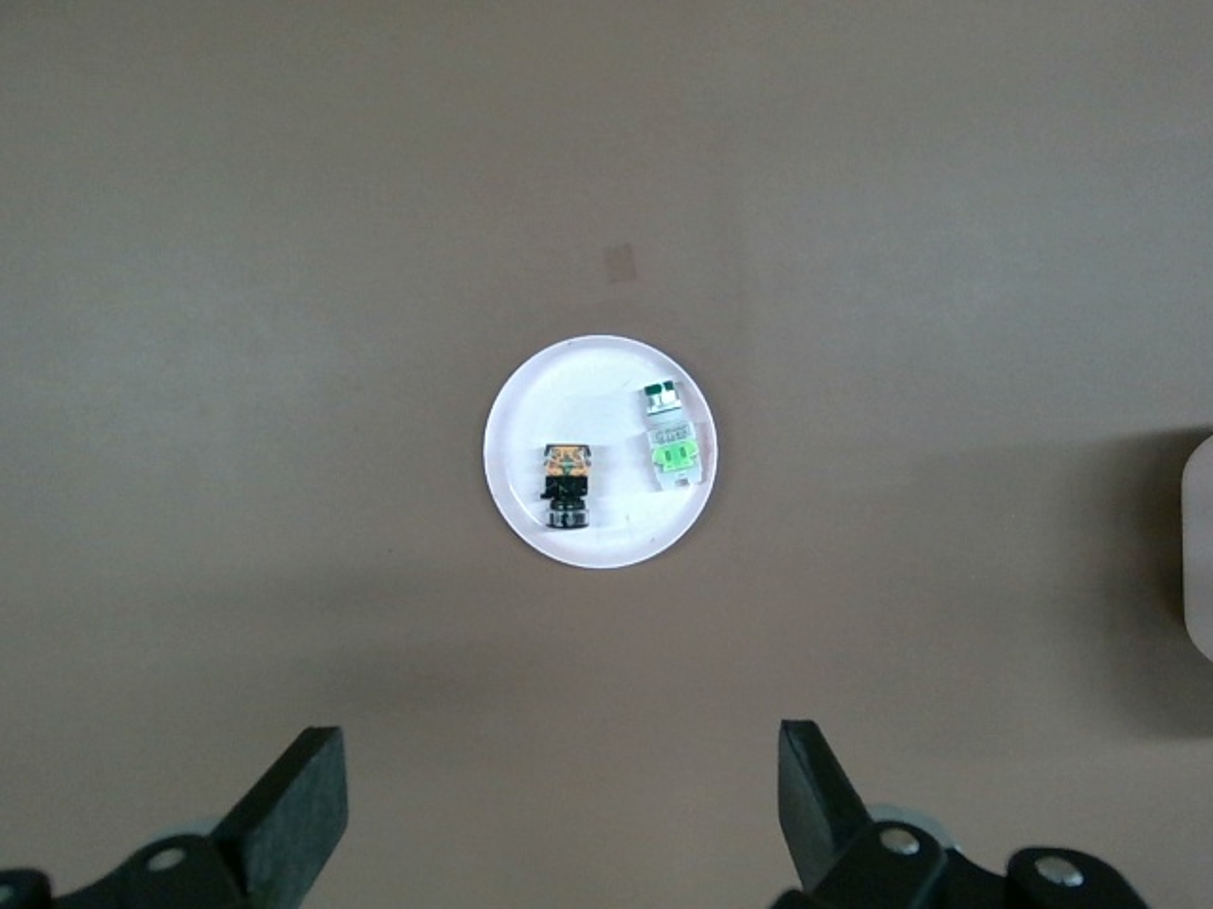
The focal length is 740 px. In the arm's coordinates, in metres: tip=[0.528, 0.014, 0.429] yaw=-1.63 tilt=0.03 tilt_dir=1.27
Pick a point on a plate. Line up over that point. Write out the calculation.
Plate: pixel (579, 392)
Spot straight below the gripper: (617, 495)
Gap right in the picture ≈ -0.029 m
Gap up in the picture ≈ 0.083 m
Picture right, in the arm's axes = (cos(yaw), sin(yaw)) = (cos(-1.63), sin(-1.63)) = (-0.059, -0.998)
Picture up, in the arm's axes = (-sin(yaw), cos(yaw)) = (0.998, -0.059)
Move = gap right · picture right + gap up · picture up = -0.029 · (-0.059, -0.998) + 0.083 · (0.998, -0.059) = (0.085, 0.024) m
Target = tip + move = (0.528, 0.014) + (0.085, 0.024) = (0.613, 0.038) m
Length of the move = √(0.085² + 0.024²) = 0.088 m
Already lined up (within 0.02 m)? 0.088 ≥ 0.02, so no
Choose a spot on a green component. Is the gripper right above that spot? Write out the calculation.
Green component: pixel (675, 455)
Spot straight below the gripper: (617, 495)
Gap right in the picture ≈ 0.046 m
Gap up in the picture ≈ 0.034 m
Picture right, in the arm's axes = (cos(yaw), sin(yaw)) = (cos(-1.63), sin(-1.63)) = (-0.059, -0.998)
Picture up, in the arm's axes = (-sin(yaw), cos(yaw)) = (0.998, -0.059)
Move = gap right · picture right + gap up · picture up = 0.046 · (-0.059, -0.998) + 0.034 · (0.998, -0.059) = (0.031, -0.048) m
Target = tip + move = (0.528, 0.014) + (0.031, -0.048) = (0.559, -0.034) m
Length of the move = √(0.031² + (-0.048)²) = 0.057 m
Lined up (within 0.02 m)? 0.057 ≥ 0.02, so no
